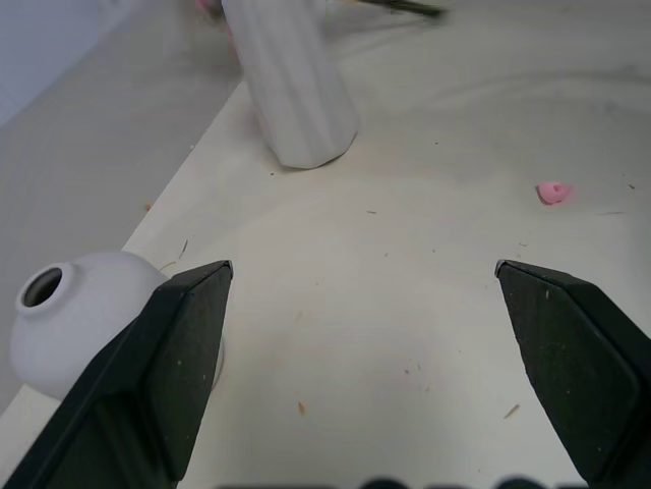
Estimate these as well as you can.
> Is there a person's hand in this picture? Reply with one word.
No
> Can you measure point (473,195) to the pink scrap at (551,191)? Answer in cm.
4.5
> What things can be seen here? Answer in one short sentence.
Two white vases, a small pink piece, part of a dark stem, scattered debris and the gripper's black fingers are on or above a white surface.
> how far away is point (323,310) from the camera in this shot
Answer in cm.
23.7
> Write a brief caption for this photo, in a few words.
Open gripper above a littered white tabletop
